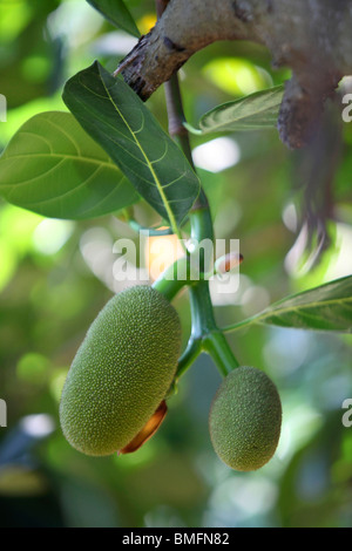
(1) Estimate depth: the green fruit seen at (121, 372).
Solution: ~62.7 cm
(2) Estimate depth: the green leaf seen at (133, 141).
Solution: ~62.2 cm
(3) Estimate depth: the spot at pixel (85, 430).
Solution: ~63.0 cm
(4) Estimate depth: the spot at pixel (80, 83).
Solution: ~58.7 cm
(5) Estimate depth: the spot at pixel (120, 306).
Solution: ~65.5 cm
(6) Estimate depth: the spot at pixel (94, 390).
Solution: ~62.8 cm
